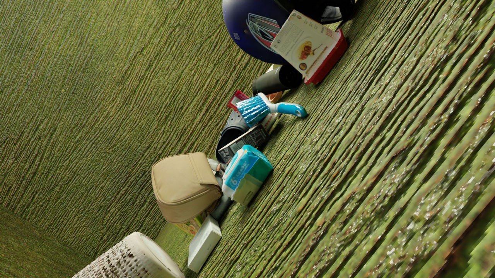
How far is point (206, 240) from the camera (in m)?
0.73
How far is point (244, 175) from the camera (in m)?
0.64
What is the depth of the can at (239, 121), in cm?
95.8
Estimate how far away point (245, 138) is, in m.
0.86
